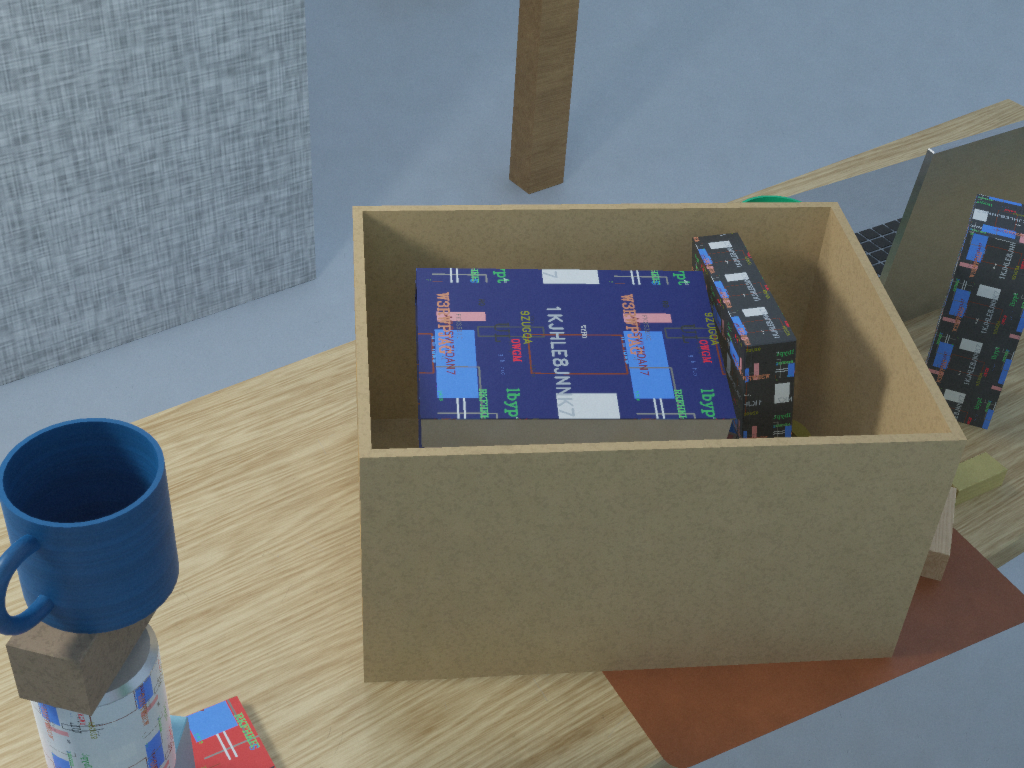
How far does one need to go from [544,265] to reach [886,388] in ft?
0.97

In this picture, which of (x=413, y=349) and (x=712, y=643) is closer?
(x=712, y=643)

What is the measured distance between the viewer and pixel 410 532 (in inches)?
35.79

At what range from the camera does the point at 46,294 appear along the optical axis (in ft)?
7.52

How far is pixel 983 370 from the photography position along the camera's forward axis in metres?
1.23

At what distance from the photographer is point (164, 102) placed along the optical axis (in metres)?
2.23

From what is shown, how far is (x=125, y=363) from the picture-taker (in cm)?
240.7

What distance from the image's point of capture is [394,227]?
3.616 feet

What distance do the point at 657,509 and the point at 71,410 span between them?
161.5 cm

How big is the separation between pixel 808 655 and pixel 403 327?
42.5 centimetres

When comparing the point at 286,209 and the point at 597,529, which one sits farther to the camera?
the point at 286,209

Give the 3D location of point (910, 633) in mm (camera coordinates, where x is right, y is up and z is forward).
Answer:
(309, -194, 1066)

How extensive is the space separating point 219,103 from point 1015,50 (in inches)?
90.49

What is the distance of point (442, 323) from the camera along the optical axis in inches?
39.74

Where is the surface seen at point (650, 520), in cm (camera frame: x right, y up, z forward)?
(9.3, -9.2, 92.6)

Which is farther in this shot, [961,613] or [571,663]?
[961,613]

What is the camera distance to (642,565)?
95.3cm

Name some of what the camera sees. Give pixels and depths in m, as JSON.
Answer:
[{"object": "book", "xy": [567, 357], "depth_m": 0.996}, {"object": "mug", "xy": [93, 555], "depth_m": 0.693}]
